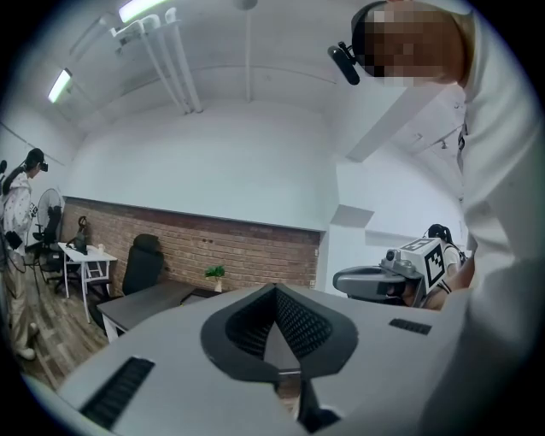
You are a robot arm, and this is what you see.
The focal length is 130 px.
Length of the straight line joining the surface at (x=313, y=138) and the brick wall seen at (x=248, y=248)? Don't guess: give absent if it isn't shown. approximately 134.0 cm
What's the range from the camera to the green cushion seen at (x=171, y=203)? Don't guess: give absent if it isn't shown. absent
